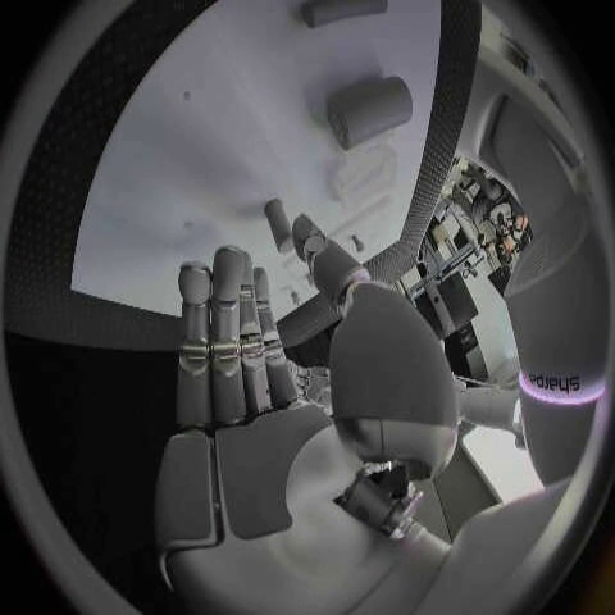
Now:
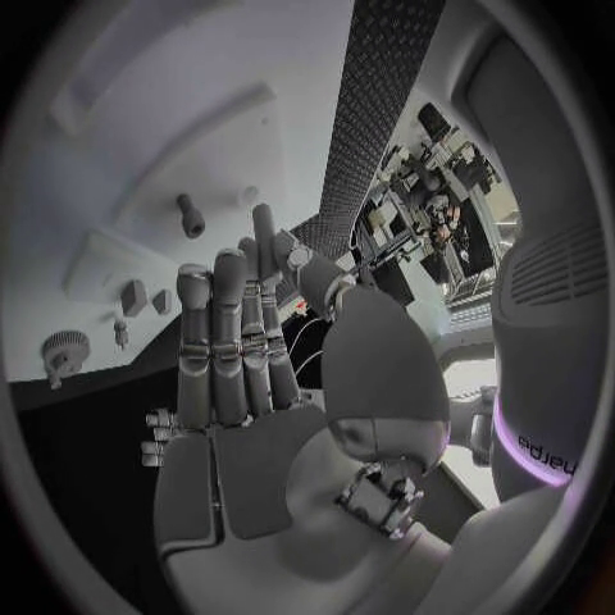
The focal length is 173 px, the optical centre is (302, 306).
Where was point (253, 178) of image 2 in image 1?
[376, 226]
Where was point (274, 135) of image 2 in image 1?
[388, 209]
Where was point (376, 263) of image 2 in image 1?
[441, 277]
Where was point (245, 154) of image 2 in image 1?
[376, 218]
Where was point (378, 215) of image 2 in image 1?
[442, 230]
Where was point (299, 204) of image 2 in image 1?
[390, 235]
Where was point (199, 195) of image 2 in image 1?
[357, 233]
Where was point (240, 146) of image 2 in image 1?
[376, 215]
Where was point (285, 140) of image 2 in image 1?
[390, 210]
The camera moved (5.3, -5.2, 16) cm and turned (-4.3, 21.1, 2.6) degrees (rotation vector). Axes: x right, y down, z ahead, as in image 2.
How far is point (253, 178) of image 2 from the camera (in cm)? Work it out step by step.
Same point in image 1: (376, 226)
Lens distortion: too large to triangulate
Depth by eye ≈ 11.2 cm
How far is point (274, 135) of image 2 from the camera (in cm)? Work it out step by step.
Same point in image 1: (388, 209)
Lens distortion: too large to triangulate
Depth by eye ≈ 9.0 cm
